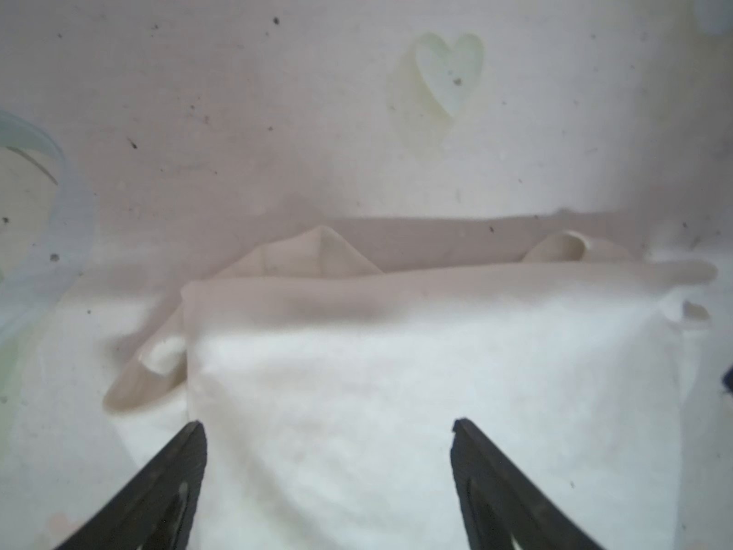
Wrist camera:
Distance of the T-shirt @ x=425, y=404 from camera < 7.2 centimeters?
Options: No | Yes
No
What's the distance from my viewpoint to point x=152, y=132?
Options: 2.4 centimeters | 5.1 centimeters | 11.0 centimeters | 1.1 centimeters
11.0 centimeters
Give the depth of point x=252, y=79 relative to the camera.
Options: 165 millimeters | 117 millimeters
117 millimeters
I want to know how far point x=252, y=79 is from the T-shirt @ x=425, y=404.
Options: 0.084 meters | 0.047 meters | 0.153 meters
0.153 meters
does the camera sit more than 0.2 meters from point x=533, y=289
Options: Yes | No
No
